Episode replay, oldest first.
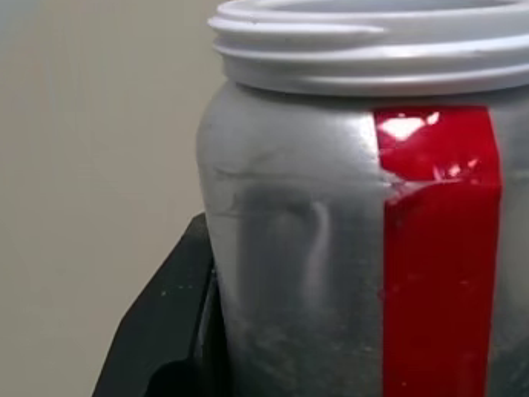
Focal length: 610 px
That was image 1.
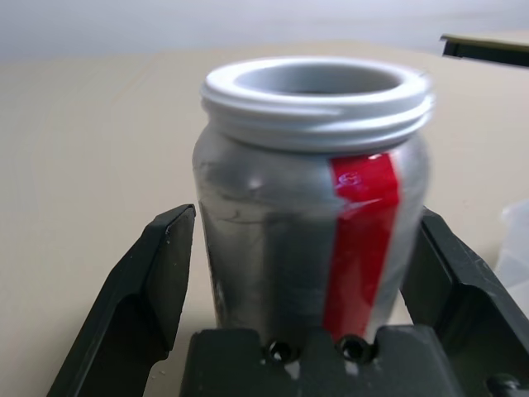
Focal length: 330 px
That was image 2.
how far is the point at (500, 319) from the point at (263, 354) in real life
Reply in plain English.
approx 4.9 centimetres
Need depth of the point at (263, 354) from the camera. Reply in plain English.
Estimated at 6.0 centimetres.
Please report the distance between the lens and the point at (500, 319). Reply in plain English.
Around 6.7 centimetres.
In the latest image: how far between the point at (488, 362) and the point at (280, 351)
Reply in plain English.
About 4.5 centimetres.
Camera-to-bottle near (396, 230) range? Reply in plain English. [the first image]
It's 6.5 centimetres away.
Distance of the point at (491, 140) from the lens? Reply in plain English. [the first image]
It's roughly 6.5 centimetres from the lens.
